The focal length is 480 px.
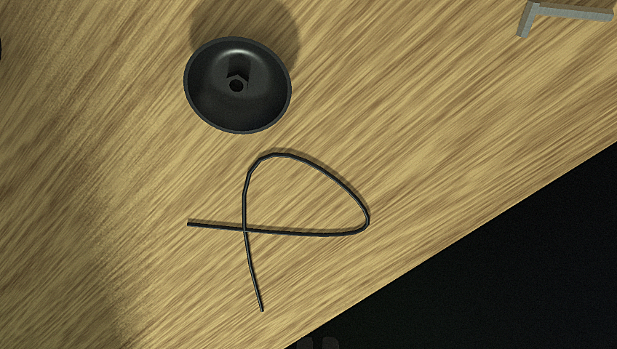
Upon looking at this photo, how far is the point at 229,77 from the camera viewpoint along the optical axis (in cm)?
35.4

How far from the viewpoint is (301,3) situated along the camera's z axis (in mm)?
333

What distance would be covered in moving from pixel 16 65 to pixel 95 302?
0.931 feet

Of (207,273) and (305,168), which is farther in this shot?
(207,273)

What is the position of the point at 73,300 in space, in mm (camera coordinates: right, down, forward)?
(-261, 140, 532)

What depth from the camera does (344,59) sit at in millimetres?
358

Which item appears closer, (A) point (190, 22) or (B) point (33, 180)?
(A) point (190, 22)

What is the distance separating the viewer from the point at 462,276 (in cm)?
76.3

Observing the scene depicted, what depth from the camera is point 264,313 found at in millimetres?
544

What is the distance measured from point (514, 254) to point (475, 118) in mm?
403

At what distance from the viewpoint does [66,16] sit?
33.9cm

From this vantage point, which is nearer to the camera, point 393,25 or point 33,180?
point 393,25

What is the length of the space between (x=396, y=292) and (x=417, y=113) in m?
0.541

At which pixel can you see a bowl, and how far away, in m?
[244,107], 0.378 m

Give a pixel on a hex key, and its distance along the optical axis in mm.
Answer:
(560,12), 328 mm

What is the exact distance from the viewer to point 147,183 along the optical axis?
1.414 ft

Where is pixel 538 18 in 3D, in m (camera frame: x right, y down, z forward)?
(0.162, -0.110, 0.338)

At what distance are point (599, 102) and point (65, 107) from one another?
425 mm

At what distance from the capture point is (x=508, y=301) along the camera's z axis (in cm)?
67.6
